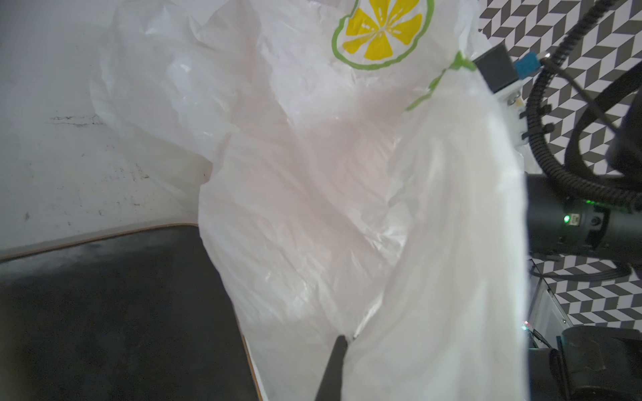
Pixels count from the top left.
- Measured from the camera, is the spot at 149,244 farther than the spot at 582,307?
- No.
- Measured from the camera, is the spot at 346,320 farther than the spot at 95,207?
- No.
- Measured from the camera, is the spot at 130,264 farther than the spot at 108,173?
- No.
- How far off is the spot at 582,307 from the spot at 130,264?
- Best guess: 80.0 centimeters.
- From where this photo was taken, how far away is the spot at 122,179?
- The depth is 17.8 centimeters.
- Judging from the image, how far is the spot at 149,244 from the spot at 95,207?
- Around 5.1 centimeters, point to point.
